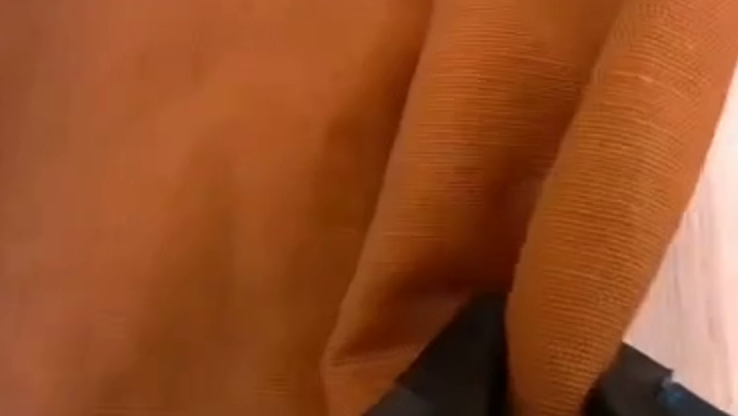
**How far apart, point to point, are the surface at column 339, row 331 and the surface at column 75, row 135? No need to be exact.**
Approx. 51 millimeters

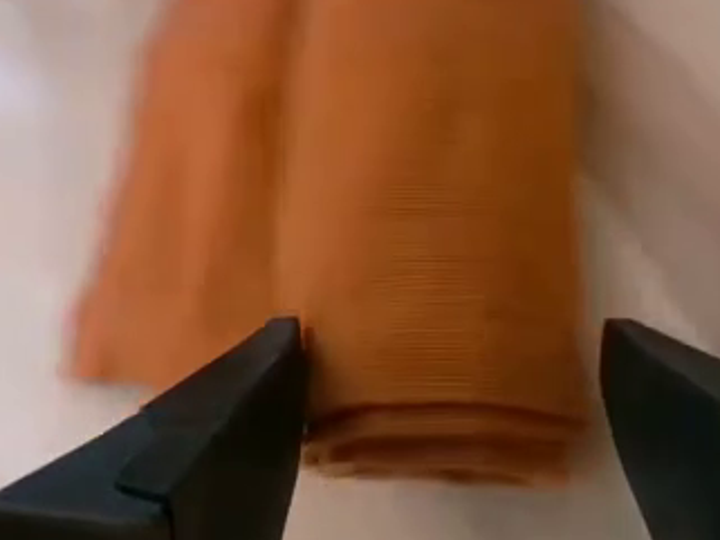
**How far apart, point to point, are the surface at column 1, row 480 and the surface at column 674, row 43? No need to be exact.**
Approx. 208 millimeters

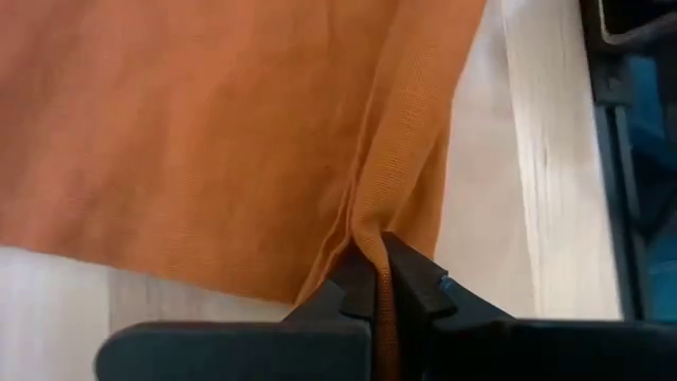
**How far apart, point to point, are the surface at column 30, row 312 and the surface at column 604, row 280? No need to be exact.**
Approx. 196 millimeters

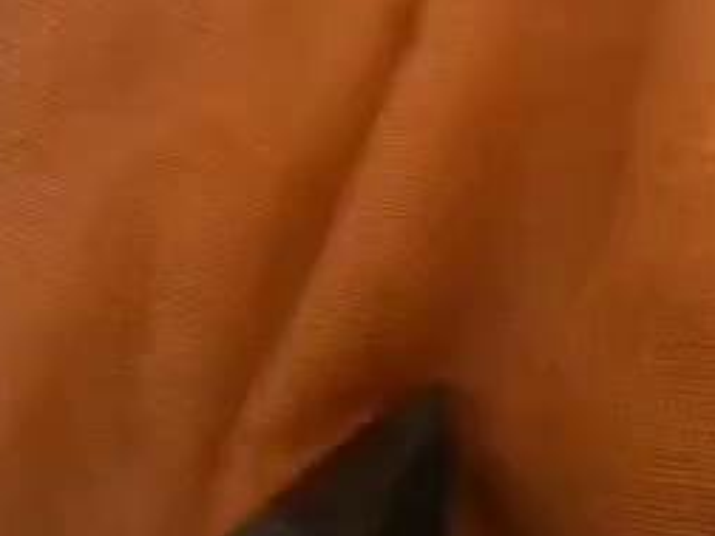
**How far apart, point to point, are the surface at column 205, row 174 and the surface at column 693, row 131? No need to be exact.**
Approx. 54 millimeters

